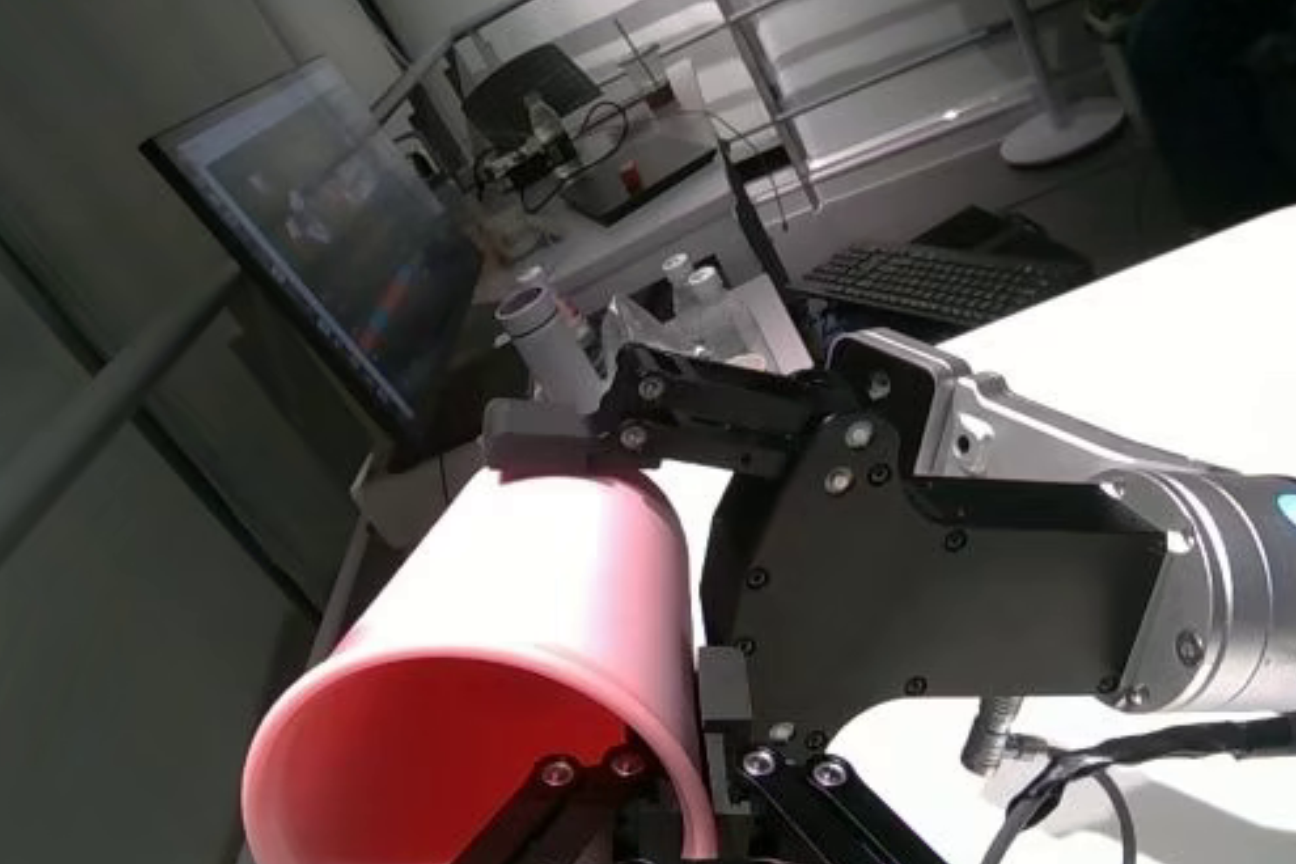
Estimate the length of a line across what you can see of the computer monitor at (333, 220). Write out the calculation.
True size ≈ 36.6 cm
Endpoints: (230, 102), (451, 354)
Size in the image = sqrt((451 - 230)^2 + (354 - 102)^2) = 335 px
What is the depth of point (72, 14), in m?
1.61
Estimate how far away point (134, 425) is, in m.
1.28
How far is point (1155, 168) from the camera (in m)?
2.41
